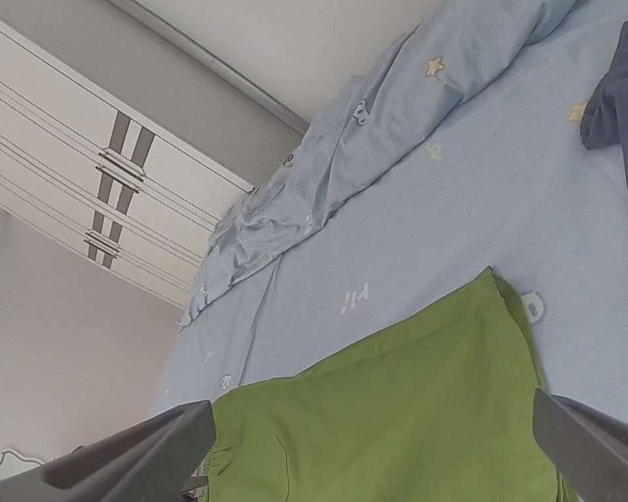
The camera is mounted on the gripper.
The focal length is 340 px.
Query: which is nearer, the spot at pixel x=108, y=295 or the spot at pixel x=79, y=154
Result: The spot at pixel x=79, y=154
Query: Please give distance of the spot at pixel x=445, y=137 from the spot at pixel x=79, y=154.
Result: 1.73 m
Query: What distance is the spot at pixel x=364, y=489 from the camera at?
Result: 0.23 m
